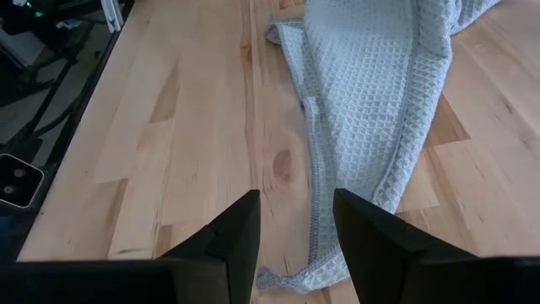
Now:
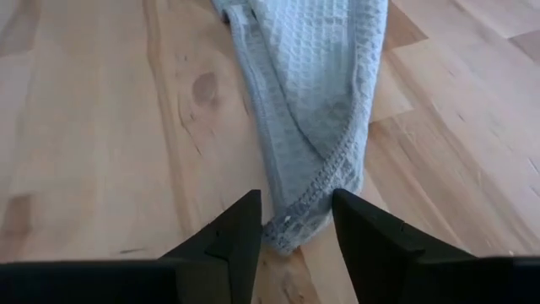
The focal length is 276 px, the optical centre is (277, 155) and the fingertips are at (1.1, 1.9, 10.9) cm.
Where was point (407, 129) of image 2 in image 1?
[429, 222]
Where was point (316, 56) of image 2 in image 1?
[365, 149]
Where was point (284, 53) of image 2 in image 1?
[340, 146]
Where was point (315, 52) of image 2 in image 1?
[365, 146]
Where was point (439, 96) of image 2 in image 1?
[465, 196]
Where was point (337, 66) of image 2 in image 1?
[380, 162]
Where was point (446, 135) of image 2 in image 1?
[463, 232]
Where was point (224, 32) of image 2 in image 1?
[301, 116]
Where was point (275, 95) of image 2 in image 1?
[329, 177]
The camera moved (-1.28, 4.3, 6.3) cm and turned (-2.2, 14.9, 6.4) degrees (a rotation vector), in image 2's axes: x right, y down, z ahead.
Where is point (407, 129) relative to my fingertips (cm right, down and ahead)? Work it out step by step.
In image 1: (429, 222)
Lens distortion: small
With the camera's turn undone = (429, 222) rotated by (2.2, -14.9, -6.4) degrees = (350, 193)
Shift in y = 193 - 129 = 64 px
Pixels from centre = 193 - 155 = 38 px
Depth = (focal length × move down - pixels from centre × move ahead) / shift = (276 × 4.3 - 38 × 6.3) / 64 = (1186.8 - 239.4) / 64 = 947.4 / 64 = 14.8 cm
Right of the camera = (x - centre x) × depth / focal length = (407 - 277) × 14.8 / 276 = 7.0 cm
Down from the camera = (y - centre y) × depth / focal length = (129 - 155) × 14.8 / 276 = -1.4 cm
From the fingertips = (right, down, depth) - fingertips = (7.0, -1.4, 14.8) - (1.1, 1.9, 10.9) = (5.9, -3.3, 3.9) cm
Would closing now pinch that exact spot? no
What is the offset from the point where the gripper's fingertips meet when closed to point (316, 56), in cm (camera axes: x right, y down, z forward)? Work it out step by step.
In image 1: (365, 149)
Lens distortion: small
With the camera's turn undone = (365, 149) rotated by (2.2, -14.9, -6.4) degrees = (289, 133)
Shift in y = 133 - 56 = 77 px
Pixels from centre = 133 - 155 = -22 px
Depth = (focal length × move down - pixels from centre × move ahead) / shift = (276 × 4.3 - (-22) × 6.3) / 77 = (1186.8 - (-138.6)) / 77 = 1325.4 / 77 = 17.2 cm
Right of the camera = (x - centre x) × depth / focal length = (316 - 277) × 17.2 / 276 = 2.4 cm
Down from the camera = (y - centre y) × depth / focal length = (56 - 155) × 17.2 / 276 = -6.2 cm
From the fingertips = (right, down, depth) - fingertips = (2.4, -6.2, 17.2) - (1.1, 1.9, 10.9) = (1.3, -8.1, 6.3) cm
Would closing now pinch that exact spot? no
